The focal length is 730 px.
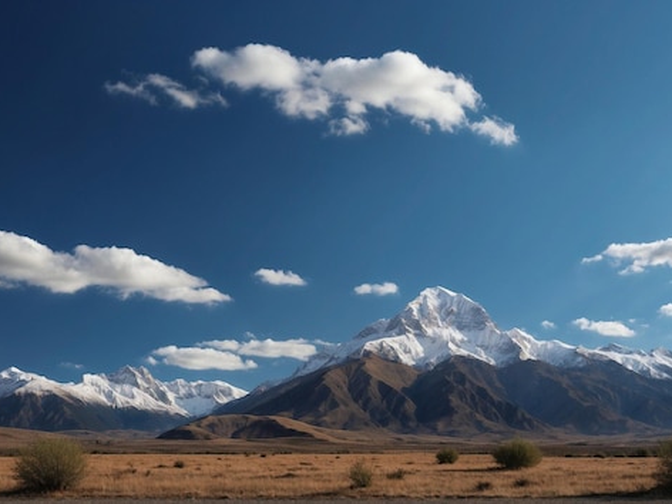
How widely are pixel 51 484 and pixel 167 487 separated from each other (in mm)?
6727

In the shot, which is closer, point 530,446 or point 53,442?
point 53,442

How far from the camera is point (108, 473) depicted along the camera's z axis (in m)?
58.0

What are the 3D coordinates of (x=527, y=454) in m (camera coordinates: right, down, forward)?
(17.67, 18.72, 67.78)

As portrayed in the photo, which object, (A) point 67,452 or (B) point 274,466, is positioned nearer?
(A) point 67,452

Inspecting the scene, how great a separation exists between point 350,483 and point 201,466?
31.0 meters

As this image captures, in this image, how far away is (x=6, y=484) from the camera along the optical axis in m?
45.9

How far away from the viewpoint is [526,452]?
223 ft

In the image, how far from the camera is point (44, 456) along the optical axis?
142ft

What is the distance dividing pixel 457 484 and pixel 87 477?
84.0 feet

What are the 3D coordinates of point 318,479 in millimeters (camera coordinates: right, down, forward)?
(-1272, 16175, 52146)

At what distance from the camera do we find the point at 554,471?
198 ft

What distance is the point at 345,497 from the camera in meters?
38.3

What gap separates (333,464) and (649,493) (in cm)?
4330

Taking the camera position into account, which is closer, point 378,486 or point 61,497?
point 61,497

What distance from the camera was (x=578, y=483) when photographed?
46905 millimetres

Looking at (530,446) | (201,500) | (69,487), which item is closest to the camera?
(201,500)

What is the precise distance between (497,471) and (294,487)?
986 inches

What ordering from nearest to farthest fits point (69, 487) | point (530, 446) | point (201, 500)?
1. point (201, 500)
2. point (69, 487)
3. point (530, 446)

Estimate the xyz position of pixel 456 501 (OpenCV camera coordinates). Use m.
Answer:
(5.82, 12.08, 35.48)

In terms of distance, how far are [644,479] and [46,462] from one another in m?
38.0

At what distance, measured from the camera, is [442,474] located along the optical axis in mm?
58261

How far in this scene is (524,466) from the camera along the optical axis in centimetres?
6790
